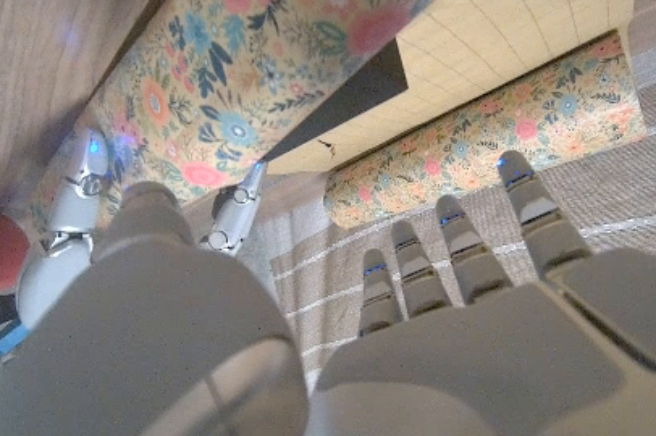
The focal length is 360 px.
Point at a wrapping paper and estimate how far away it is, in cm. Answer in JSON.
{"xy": [558, 115], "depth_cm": 38.9}
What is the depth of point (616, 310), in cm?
6.1
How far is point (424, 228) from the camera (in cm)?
72.1
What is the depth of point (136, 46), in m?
0.18
